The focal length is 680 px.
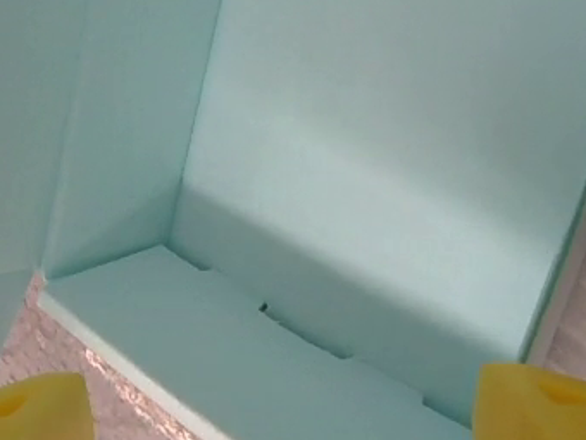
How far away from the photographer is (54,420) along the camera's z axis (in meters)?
0.08

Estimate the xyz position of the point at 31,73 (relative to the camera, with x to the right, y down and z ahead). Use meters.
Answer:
(-0.050, -0.028, 0.126)

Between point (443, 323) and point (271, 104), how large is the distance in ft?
0.21

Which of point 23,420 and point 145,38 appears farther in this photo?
point 145,38

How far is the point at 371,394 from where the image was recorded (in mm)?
150

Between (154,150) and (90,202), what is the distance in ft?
0.07

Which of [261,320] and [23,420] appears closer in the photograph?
[23,420]

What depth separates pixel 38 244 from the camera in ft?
0.48

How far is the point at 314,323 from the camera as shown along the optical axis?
0.541 ft

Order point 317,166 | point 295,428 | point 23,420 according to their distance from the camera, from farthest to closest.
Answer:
point 317,166 → point 295,428 → point 23,420

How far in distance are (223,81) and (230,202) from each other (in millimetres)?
31

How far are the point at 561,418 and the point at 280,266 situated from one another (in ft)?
0.32

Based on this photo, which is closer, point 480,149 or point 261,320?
point 480,149

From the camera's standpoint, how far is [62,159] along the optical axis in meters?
0.14

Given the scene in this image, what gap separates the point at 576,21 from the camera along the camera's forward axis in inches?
4.86

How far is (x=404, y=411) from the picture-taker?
0.485ft

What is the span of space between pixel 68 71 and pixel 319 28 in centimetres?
5.7

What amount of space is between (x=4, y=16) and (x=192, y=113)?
0.06m

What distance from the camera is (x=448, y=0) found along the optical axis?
135mm

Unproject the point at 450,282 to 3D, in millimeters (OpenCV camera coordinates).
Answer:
(33, 13, 146)

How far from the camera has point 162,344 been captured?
148 millimetres

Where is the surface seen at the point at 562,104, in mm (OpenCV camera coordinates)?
(51, -22, 127)

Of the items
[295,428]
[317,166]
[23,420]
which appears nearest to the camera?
[23,420]
